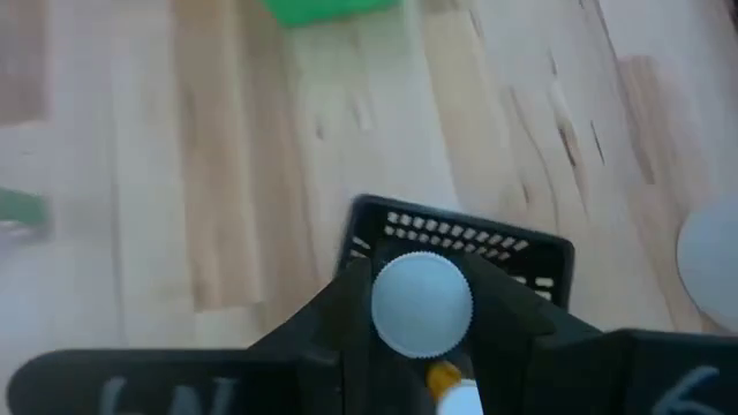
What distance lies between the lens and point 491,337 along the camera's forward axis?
77 mm

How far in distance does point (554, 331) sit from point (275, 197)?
20.6 centimetres

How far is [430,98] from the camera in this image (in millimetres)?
253

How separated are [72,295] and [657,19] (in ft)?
1.423

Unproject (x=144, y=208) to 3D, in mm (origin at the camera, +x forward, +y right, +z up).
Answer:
(243, -151, 2)

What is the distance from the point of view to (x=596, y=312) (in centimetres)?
22.8

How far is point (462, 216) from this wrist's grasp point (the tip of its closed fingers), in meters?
0.086

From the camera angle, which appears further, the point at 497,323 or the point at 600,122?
the point at 600,122

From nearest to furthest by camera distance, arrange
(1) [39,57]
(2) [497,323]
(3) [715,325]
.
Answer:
(2) [497,323], (3) [715,325], (1) [39,57]

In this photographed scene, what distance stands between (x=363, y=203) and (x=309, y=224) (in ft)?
0.219

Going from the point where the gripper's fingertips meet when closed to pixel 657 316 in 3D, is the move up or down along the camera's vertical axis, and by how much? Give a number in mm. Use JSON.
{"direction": "down", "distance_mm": 46}

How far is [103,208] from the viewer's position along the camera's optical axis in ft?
0.796

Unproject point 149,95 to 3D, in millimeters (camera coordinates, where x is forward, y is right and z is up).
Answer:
(256, -156, 81)

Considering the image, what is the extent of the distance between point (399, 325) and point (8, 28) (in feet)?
1.171

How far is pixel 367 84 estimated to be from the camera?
25.5 cm

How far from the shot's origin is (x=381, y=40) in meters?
0.261

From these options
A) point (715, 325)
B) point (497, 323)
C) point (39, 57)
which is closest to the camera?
point (497, 323)

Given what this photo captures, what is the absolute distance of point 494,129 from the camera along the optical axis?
248 millimetres

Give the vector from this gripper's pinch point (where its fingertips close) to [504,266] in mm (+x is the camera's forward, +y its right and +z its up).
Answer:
(121, 70, -16)

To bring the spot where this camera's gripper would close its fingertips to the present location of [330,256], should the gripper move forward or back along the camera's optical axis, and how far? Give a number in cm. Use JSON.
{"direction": "forward", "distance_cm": 12.7}

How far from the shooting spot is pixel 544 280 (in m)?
0.194

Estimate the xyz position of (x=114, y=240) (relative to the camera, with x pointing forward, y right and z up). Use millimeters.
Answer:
(239, -168, -19)

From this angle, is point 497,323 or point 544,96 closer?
point 497,323

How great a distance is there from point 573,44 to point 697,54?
3.26 inches

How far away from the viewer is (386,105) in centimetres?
25.3

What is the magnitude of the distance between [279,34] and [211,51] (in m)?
0.049
